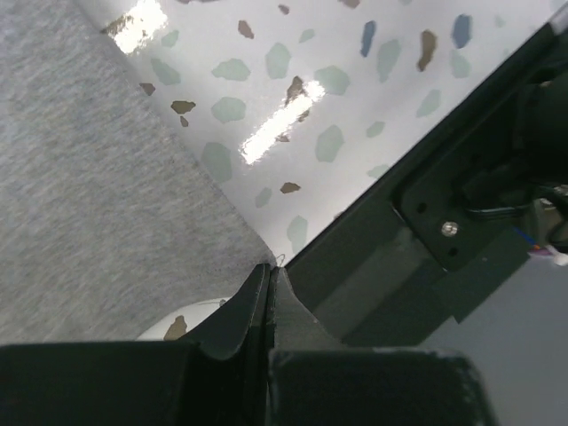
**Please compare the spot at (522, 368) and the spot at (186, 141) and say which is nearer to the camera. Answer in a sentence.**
The spot at (186, 141) is in front.

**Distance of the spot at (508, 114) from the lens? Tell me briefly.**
Depth: 188 millimeters.

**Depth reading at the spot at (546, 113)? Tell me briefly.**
Depth: 174 millimeters.

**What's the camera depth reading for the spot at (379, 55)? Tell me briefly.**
172 millimeters or so.

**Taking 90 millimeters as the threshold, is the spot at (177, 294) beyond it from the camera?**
yes

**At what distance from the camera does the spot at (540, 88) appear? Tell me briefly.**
Around 182 millimeters.

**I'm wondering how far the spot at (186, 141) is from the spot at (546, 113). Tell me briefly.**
About 180 millimeters, straight-line.

